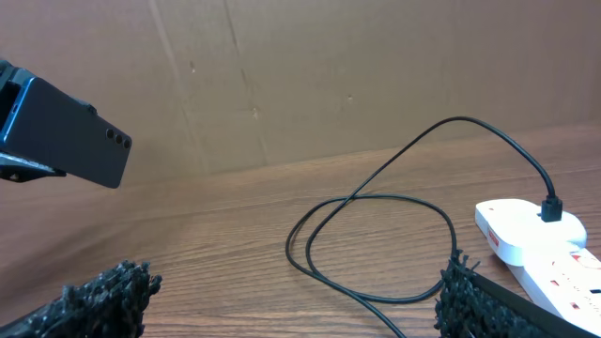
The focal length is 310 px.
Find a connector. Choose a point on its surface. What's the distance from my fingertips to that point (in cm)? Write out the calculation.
Where the fingertips would meet: pixel (297, 279), depth ≈ 9.5 cm
Connector: pixel (551, 210), depth ≈ 26.6 cm
Forward = object depth − fingertip depth = 26.6 − 9.5 = 17.1 cm
Right of the fingertips ≈ 22.4 cm
Down from the fingertips ≈ 0.3 cm
Total distance = √(forward² + right² + down²) = √(17.1² + 22.4² + 0.3²) = 28.2 cm
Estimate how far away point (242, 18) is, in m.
0.553
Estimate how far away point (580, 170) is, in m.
0.425
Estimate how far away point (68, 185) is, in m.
0.756
